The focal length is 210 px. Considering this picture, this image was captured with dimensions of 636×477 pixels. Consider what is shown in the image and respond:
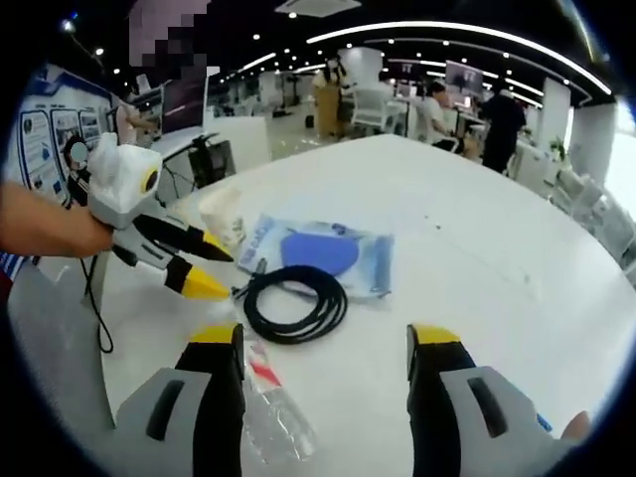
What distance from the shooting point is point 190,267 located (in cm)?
16.6

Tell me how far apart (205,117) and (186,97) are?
14.1 centimetres

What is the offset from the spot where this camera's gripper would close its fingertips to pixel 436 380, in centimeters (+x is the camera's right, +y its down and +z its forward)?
(3.1, -0.1, -7.1)

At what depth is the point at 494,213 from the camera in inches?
14.61

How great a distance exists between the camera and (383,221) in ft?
1.166

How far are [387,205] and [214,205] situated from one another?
1.012 ft

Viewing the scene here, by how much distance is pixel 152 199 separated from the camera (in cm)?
18.5

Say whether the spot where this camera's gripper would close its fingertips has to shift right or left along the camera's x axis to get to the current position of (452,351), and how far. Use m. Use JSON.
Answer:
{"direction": "right", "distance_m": 0.047}

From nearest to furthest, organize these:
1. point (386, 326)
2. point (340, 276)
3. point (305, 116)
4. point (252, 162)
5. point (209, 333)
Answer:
point (209, 333)
point (386, 326)
point (340, 276)
point (252, 162)
point (305, 116)

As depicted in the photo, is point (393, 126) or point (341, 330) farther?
point (393, 126)

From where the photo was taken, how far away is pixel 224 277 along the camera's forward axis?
26.7cm

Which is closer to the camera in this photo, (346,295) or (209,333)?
(209,333)

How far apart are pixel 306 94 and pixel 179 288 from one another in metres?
5.846

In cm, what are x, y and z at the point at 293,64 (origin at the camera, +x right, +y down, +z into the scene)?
(-78.2, -451.4, 420.0)

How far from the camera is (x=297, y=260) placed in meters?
0.273

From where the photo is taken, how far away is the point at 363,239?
0.289m

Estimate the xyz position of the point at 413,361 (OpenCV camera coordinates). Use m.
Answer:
(0.043, 0.060, 0.079)

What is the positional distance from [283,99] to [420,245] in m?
5.824

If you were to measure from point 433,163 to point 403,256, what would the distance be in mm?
483

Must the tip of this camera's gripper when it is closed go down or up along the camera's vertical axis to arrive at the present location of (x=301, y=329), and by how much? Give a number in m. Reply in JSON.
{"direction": "down", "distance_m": 0.039}

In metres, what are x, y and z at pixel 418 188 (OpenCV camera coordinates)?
(0.227, -0.109, 0.456)

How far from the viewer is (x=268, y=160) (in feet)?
6.402

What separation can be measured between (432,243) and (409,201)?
0.134 meters

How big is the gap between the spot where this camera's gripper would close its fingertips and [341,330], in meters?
0.092

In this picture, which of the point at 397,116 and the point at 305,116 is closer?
the point at 397,116

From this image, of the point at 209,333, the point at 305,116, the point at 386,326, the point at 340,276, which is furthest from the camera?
the point at 305,116

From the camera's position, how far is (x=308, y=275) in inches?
9.72
